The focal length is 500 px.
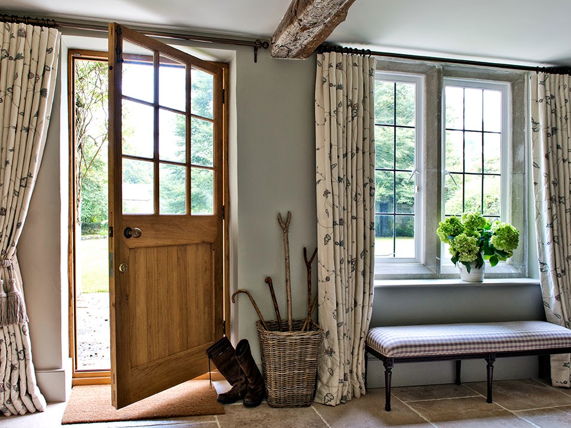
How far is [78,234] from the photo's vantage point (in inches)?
143

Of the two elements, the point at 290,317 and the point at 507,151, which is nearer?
the point at 290,317

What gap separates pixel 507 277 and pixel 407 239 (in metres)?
0.89

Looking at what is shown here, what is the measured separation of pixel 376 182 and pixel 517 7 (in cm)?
155

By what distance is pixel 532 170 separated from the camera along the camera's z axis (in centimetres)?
393

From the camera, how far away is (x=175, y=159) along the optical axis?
3165 millimetres

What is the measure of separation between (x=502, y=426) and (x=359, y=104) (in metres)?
2.22

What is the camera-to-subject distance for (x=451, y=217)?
3.77 m

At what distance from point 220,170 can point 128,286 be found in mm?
1070

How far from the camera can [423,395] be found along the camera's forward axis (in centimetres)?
349

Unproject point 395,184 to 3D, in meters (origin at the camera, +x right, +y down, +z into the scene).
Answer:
(0.87, -0.23, 3.99)

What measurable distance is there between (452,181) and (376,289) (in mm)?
1164

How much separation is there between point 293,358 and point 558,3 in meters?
2.64

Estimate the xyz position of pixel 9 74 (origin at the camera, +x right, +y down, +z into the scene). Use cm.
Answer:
(-166, -84, 299)

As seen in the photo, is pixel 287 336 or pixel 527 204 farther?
pixel 527 204

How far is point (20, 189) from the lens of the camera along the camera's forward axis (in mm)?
3020

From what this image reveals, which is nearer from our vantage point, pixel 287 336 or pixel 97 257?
pixel 287 336

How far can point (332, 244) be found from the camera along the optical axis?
3389 millimetres

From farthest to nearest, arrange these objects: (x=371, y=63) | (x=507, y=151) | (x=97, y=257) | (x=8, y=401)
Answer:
(x=97, y=257) → (x=507, y=151) → (x=371, y=63) → (x=8, y=401)

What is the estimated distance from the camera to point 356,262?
3481 millimetres

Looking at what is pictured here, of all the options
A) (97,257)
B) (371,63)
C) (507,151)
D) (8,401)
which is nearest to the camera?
(8,401)

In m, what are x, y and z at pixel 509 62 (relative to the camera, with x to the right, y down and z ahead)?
(1.80, -1.22, 4.02)

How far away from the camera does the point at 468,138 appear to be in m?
4.14
